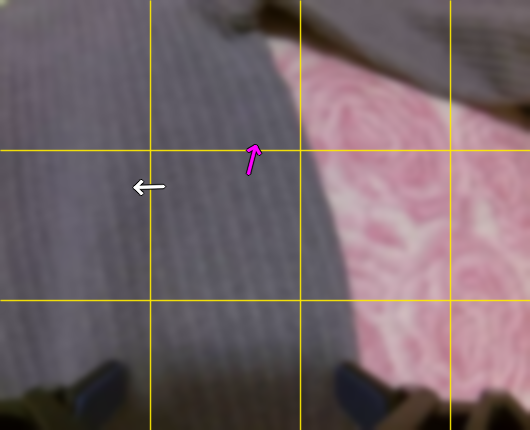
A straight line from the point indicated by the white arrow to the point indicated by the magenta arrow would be 0.063m long.
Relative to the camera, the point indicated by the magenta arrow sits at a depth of 0.193m.
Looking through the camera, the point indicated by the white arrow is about 0.170m away.
